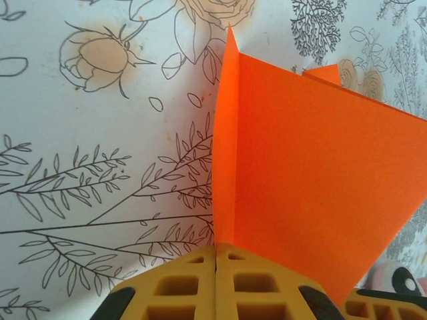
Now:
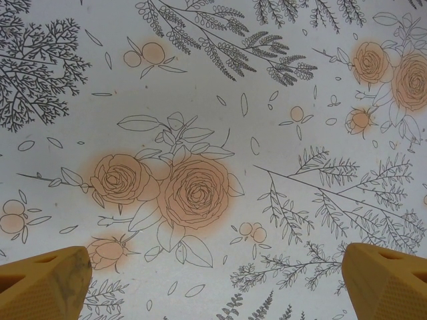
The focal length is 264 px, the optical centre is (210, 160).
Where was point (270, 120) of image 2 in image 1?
out of view
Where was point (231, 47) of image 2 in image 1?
out of view
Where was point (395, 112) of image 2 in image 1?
[189, 32]
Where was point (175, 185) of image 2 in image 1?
out of view
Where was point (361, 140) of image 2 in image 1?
[119, 101]
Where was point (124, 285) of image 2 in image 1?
out of view
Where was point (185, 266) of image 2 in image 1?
out of view
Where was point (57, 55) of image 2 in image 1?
out of view
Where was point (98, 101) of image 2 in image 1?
out of view
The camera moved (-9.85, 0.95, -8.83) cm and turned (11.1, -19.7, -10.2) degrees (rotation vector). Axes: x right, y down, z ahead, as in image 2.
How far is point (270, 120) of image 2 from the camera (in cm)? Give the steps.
In image 1: out of view, so can't triangulate
Depth by eye ≈ 15.6 cm
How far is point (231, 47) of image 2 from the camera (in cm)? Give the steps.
In image 1: out of view, so can't triangulate
Depth by eye ≈ 14.6 cm
